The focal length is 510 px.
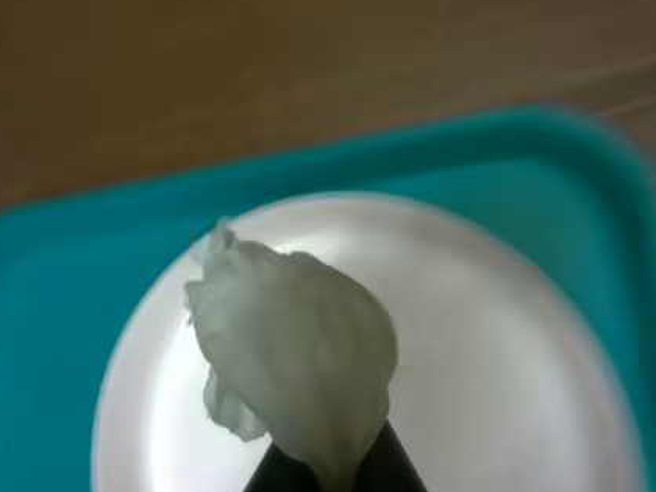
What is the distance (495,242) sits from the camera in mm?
190

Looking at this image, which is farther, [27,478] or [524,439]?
[27,478]

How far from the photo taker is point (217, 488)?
0.191m

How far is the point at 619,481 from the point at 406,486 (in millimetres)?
130

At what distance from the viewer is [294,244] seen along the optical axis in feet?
0.635

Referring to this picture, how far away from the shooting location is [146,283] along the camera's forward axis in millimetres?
223

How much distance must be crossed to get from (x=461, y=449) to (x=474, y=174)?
0.100 m

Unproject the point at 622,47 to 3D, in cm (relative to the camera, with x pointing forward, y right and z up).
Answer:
(18.9, 11.2, 7.5)

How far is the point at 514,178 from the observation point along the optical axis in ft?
0.622

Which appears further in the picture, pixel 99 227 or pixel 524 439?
pixel 99 227

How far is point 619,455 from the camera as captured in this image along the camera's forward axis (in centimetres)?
15.8

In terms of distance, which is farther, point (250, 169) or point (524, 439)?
point (250, 169)

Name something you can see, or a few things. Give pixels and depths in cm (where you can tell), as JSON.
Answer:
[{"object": "white plate", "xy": [495, 419], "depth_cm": 17.0}, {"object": "pale crumpled wad", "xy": [292, 342]}]

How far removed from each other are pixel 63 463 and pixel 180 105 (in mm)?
167

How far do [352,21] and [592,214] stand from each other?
0.127 meters

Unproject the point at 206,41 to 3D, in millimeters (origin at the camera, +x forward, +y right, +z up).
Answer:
(234, -56, 95)

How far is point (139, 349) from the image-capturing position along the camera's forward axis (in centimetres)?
19.8

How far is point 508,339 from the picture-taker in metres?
0.171
